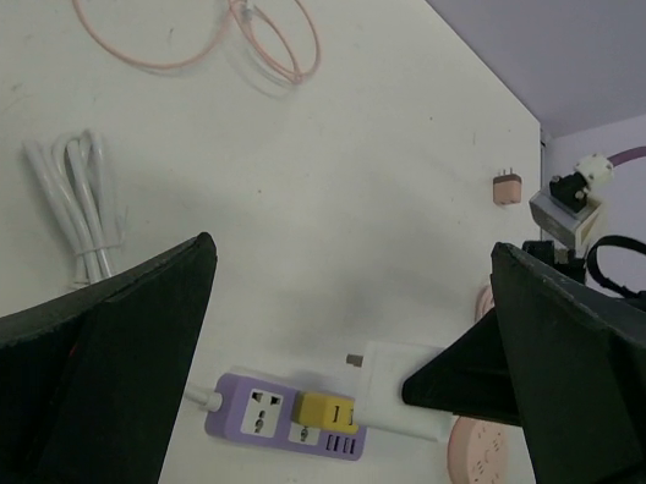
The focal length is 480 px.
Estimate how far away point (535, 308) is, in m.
0.109
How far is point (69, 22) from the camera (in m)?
0.363
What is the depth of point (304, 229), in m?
0.495
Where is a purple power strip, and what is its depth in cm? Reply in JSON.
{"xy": [255, 413], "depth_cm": 38.7}
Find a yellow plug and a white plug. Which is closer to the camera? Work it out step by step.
Yellow plug: at (322, 411), depth ≈ 38.6 cm
White plug: at (388, 362), depth ≈ 31.0 cm
Depths: 31.0 < 38.6
Closer: white plug
